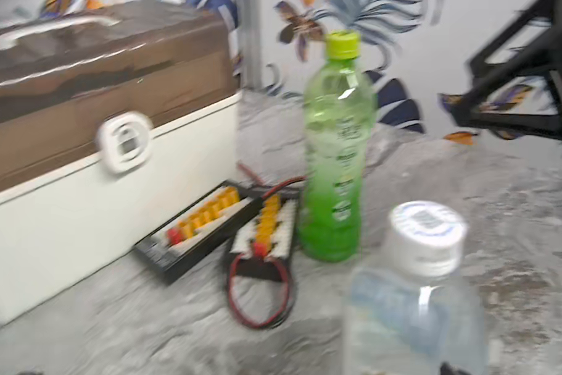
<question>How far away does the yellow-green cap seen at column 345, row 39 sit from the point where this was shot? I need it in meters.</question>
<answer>0.347 m</answer>
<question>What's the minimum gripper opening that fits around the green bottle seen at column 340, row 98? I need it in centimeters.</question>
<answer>5.3 cm</answer>
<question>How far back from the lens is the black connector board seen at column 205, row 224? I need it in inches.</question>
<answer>18.1 in</answer>
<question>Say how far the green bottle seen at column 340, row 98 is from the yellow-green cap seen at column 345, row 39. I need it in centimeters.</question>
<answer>4.6 cm</answer>
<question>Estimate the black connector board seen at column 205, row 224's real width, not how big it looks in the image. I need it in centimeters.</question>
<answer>5.5 cm</answer>
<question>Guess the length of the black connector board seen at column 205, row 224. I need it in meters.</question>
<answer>0.140 m</answer>
